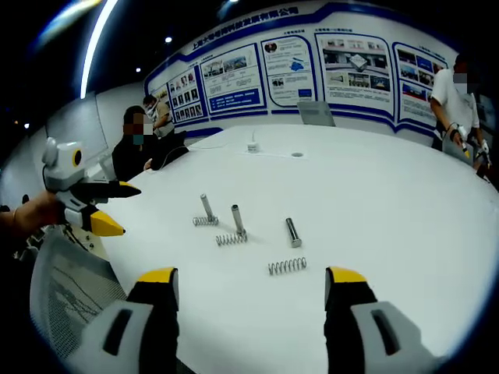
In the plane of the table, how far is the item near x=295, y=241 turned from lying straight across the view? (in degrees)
83 deg.
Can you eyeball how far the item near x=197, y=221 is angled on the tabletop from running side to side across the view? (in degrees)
4 deg.
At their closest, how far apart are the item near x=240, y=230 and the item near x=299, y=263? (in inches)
3.1 inches.
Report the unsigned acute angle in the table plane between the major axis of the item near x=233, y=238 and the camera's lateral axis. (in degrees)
3 deg.
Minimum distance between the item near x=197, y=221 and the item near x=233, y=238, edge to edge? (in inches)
1.6 inches.
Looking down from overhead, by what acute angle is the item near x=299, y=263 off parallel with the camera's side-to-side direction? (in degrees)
2 deg.
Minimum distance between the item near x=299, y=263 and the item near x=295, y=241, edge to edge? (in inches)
0.8 inches.
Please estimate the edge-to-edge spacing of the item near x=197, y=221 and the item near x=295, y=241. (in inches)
5.1 inches.
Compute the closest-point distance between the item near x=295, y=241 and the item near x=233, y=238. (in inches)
2.7 inches.
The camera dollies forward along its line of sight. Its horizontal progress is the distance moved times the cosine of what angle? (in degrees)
30 deg.
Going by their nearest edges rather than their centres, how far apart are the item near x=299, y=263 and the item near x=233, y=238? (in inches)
2.5 inches.
